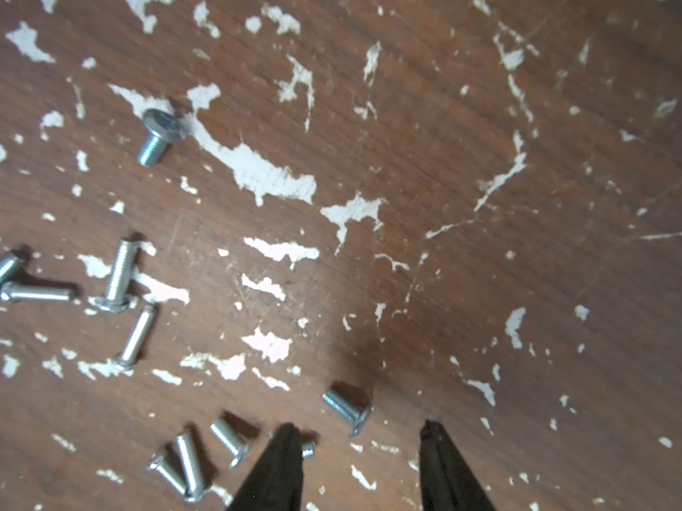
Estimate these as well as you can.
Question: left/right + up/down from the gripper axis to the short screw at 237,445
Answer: Left by 0.042 metres and down by 0.023 metres

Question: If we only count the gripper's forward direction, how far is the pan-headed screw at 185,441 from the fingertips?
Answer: 0.021 metres

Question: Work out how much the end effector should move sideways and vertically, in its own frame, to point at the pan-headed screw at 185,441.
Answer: Left by 0.063 metres and down by 0.027 metres

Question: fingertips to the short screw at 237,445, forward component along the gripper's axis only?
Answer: 0.017 metres

